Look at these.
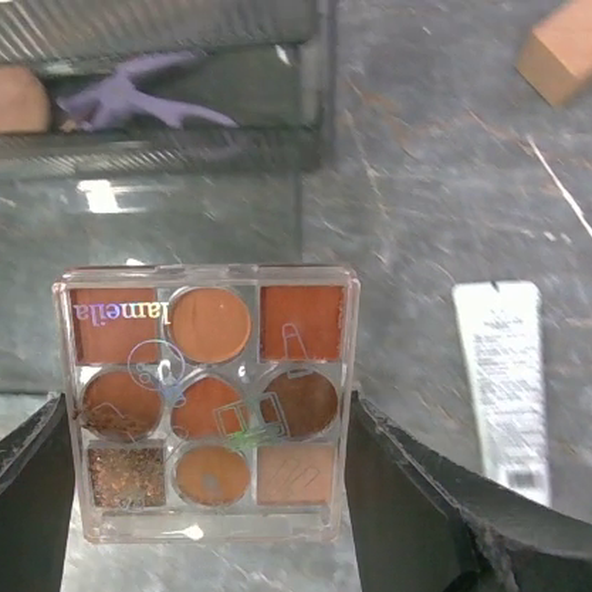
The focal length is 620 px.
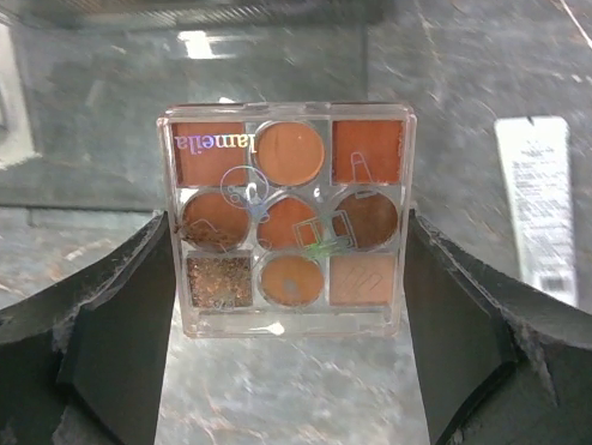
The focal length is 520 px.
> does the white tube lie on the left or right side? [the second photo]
right
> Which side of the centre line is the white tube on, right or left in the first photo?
right
